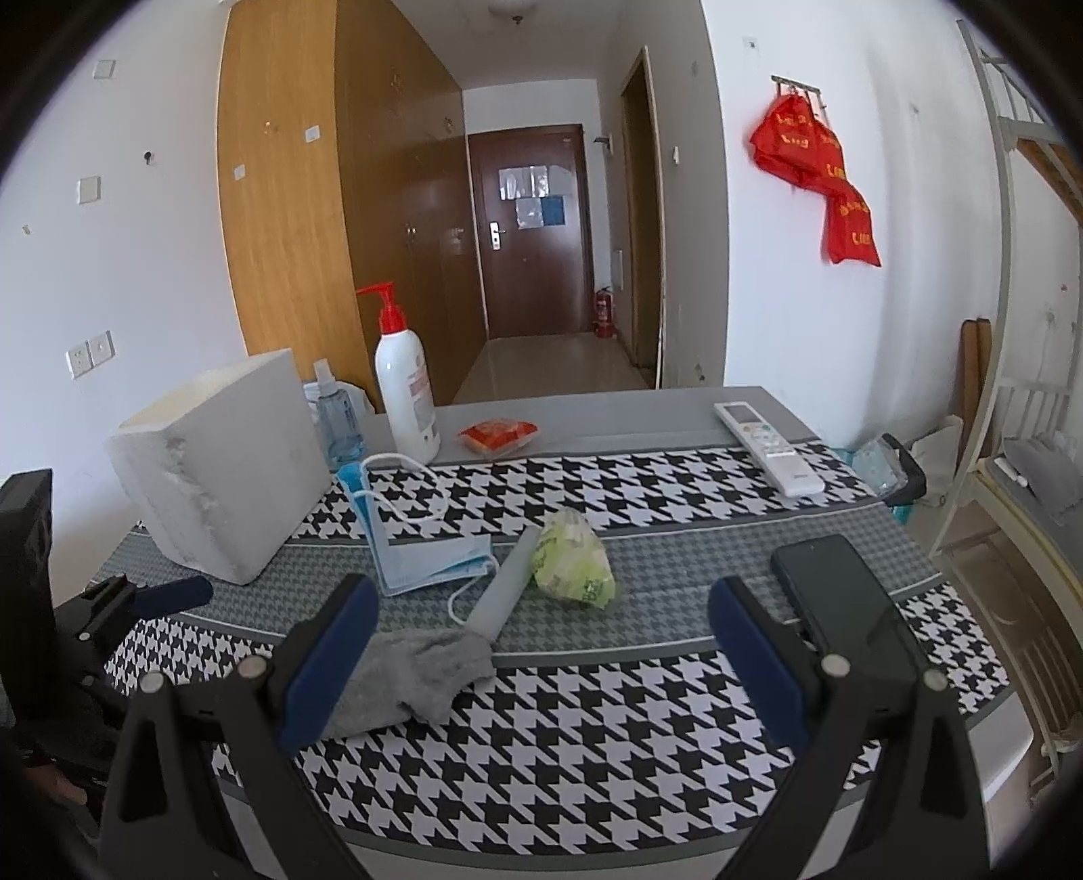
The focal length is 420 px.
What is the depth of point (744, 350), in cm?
125.6
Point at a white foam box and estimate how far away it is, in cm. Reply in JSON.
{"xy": [220, 466], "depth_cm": 26.1}
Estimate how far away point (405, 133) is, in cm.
155.0
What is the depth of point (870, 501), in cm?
31.2
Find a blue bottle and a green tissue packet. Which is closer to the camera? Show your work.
Blue bottle: pixel (340, 432), depth ≈ 45.3 cm
Green tissue packet: pixel (569, 563), depth ≈ 25.8 cm
Compare the depths: 25.8 < 45.3
Closer to the camera: green tissue packet
